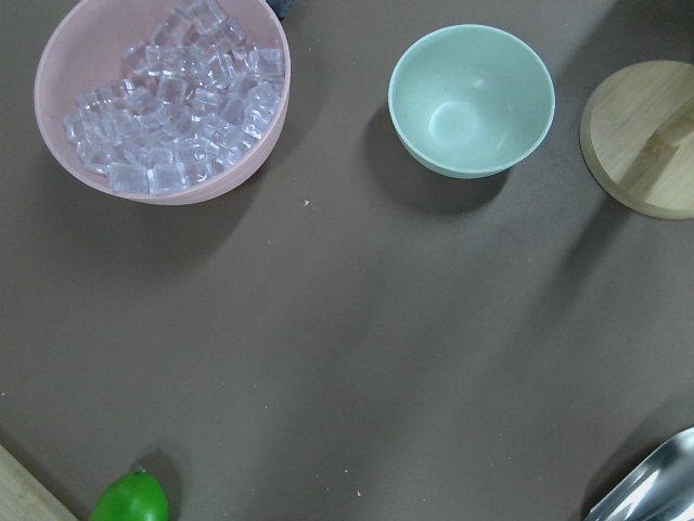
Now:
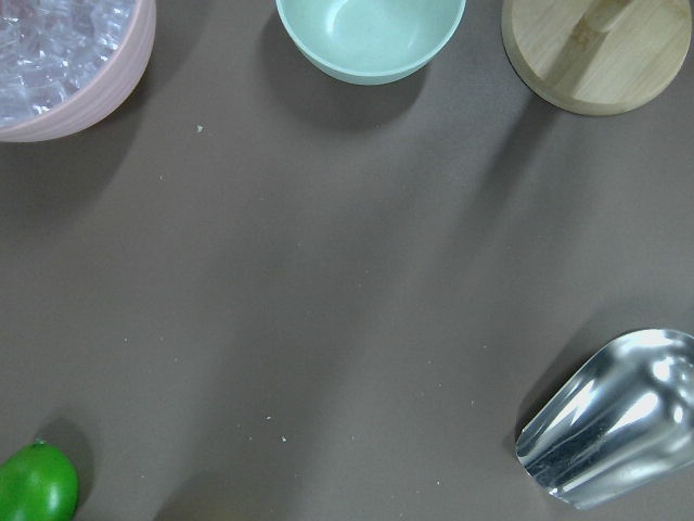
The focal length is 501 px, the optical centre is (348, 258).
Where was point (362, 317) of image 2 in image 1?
[439, 385]
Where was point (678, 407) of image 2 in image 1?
out of view
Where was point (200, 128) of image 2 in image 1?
[306, 202]
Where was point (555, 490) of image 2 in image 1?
out of view
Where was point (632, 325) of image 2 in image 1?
out of view
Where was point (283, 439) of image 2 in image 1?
[358, 493]
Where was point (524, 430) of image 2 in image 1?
[592, 510]
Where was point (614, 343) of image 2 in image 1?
[681, 434]
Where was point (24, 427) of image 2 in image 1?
[125, 454]
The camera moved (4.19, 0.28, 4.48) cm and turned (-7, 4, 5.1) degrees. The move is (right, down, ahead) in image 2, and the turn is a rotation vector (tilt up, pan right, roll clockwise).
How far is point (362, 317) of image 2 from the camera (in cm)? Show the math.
Same point in image 1: (439, 385)
Lens distortion: small
With the camera's turn undone = (439, 385) rotated by (7, -4, -5.1) degrees = (410, 314)
Parallax in x = 410 - 362 = 48 px
Pixels from centre = 410 - 348 = 62 px
Depth = (focal length × move right - pixels from centre × move ahead) / parallax = (501 × 4.19 - 62 × 4.48) / 48 = (2099.19 - 277.76) / 48 = 1821.43 / 48 = 37.9 cm
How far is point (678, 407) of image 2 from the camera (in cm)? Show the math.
Same point in image 1: out of view, so can't triangulate
Estimated depth ≈ 35.1 cm
